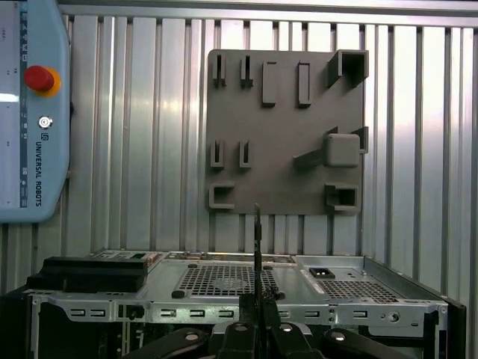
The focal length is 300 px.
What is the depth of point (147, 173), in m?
0.39
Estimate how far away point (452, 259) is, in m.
0.40
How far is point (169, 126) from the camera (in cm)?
39.5
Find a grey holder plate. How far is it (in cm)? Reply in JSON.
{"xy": [286, 138], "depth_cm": 39.1}
